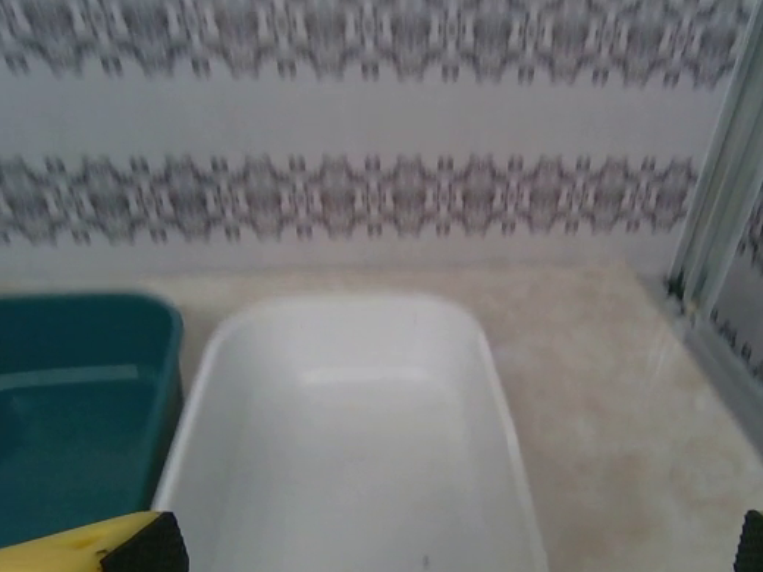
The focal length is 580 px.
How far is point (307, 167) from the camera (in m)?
0.465
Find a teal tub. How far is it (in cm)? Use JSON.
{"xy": [65, 390], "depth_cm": 37.8}
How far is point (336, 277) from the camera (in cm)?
51.3
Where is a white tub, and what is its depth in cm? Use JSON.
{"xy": [358, 464], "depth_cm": 34.8}
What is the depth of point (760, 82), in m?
0.457
